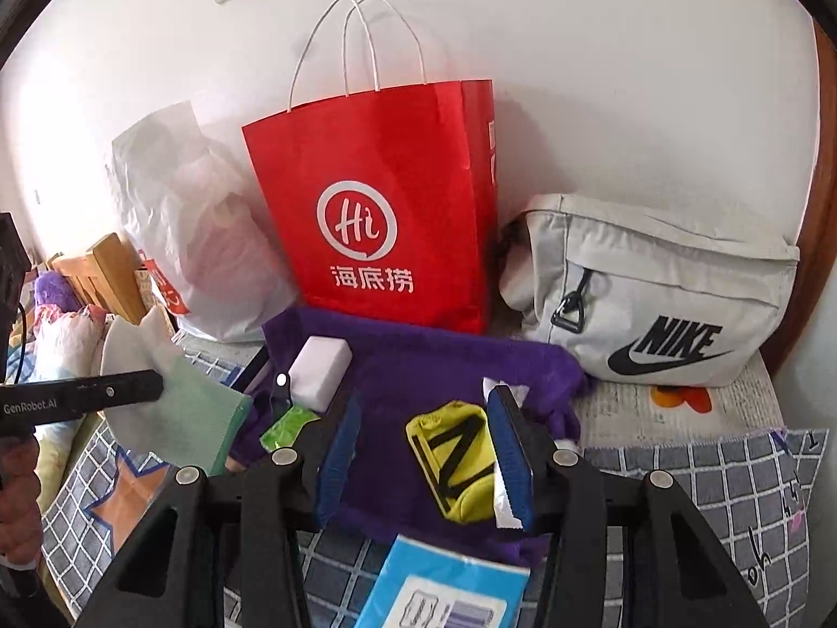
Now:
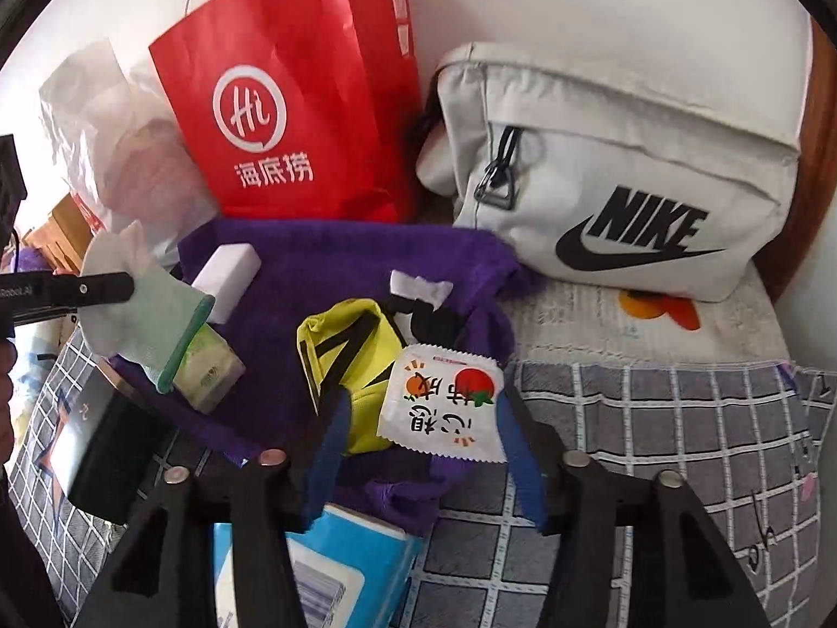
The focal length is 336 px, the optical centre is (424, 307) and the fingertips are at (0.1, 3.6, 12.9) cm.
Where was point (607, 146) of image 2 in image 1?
[655, 285]
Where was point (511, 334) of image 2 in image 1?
[579, 428]
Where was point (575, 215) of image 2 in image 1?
[626, 337]
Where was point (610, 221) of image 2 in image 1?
[651, 341]
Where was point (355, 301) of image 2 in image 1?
[463, 406]
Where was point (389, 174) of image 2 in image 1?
[479, 293]
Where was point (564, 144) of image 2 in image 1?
[624, 282]
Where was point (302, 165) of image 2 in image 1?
[404, 279]
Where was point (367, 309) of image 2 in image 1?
[475, 413]
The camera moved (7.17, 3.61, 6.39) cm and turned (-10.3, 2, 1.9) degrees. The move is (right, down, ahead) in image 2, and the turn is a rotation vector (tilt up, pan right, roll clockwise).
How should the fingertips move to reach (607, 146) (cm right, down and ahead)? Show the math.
Same point in image 1: (655, 285)
Lens distortion: too large to triangulate
Estimated depth ≈ 17.8 cm
Right of the camera ≈ 12.0 cm
Down from the camera ≈ -10.6 cm
From the fingertips = (right, down, depth) - fingertips = (12.0, -10.6, 17.8) - (0.1, 3.6, 12.9) = (11.9, -14.2, 4.9) cm
Would closing now pinch that exact spot? no
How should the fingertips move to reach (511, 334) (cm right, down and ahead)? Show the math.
Same point in image 1: (579, 428)
Lens distortion: too large to triangulate
Estimated depth ≈ 20.9 cm
Right of the camera = (x - centre x) * depth / focal length = (511 - 424) * 20.9 / 336 = 5.4 cm
Down from the camera = (y - centre y) * depth / focal length = (334 - 307) * 20.9 / 336 = 1.7 cm
From the fingertips = (right, down, depth) - fingertips = (5.4, 1.7, 20.9) - (0.1, 3.6, 12.9) = (5.3, -1.9, 8.0) cm
Would closing now pinch that exact spot? no
